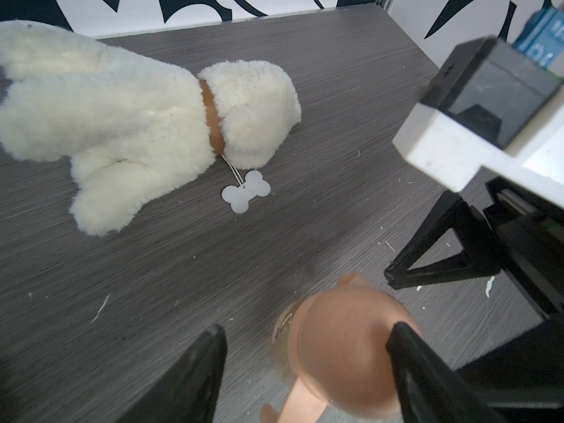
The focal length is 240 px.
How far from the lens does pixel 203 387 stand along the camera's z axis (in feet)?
0.26

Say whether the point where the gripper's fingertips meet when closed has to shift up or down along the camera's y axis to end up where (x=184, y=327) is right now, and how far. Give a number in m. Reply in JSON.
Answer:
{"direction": "down", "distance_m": 0.053}

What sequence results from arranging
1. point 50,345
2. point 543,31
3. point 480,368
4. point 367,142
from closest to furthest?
point 543,31, point 480,368, point 50,345, point 367,142

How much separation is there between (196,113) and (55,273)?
0.18 m

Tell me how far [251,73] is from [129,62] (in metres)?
0.10

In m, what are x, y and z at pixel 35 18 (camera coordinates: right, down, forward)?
(-0.322, -0.237, 0.334)

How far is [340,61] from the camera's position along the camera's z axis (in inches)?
16.68

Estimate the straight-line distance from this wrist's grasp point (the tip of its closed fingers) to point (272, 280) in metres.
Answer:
0.17

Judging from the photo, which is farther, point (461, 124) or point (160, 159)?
point (160, 159)

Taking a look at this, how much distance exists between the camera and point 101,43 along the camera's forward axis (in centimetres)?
21.2

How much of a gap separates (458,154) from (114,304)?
27.9 centimetres

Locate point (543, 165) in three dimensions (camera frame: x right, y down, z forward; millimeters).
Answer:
(95, -16, 76)

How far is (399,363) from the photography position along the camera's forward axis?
75mm

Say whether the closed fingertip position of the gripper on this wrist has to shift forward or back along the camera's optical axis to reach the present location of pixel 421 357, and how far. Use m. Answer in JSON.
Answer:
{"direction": "back", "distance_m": 0.029}

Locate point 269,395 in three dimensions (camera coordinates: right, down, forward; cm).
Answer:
(-1.0, 15.5, 22.2)

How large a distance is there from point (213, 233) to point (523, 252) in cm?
25.0

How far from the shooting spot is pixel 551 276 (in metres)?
0.09

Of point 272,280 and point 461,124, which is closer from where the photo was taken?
point 461,124

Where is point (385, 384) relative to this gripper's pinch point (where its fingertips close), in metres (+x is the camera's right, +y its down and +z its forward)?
(0.030, 0.014, -0.008)

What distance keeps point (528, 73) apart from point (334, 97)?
34.7 centimetres

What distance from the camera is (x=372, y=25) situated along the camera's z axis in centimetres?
49.4

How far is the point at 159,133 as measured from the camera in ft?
0.69

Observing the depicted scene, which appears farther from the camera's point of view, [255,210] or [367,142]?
[367,142]

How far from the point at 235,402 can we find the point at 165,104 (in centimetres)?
24.5

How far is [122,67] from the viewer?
7.50 inches

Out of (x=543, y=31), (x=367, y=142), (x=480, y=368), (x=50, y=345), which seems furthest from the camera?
(x=367, y=142)

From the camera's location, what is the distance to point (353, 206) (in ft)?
1.01
